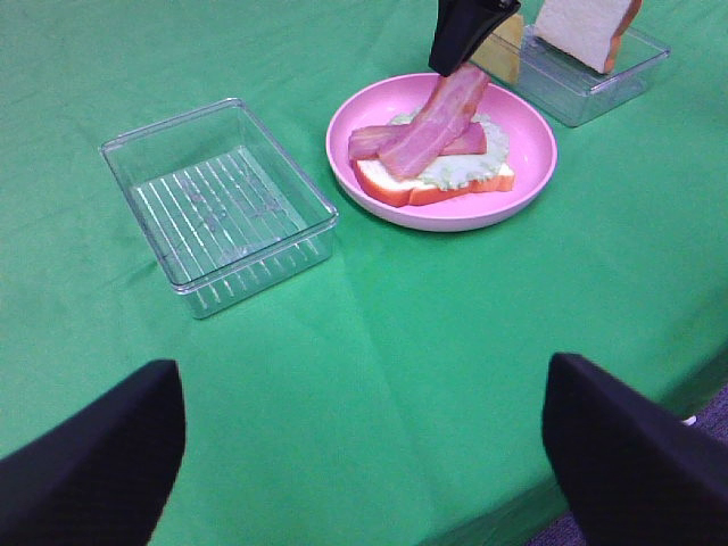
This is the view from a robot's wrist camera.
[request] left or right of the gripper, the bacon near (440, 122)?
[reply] Right, I think.
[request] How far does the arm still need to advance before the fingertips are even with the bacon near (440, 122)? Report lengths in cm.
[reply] That'd be 42.6 cm.
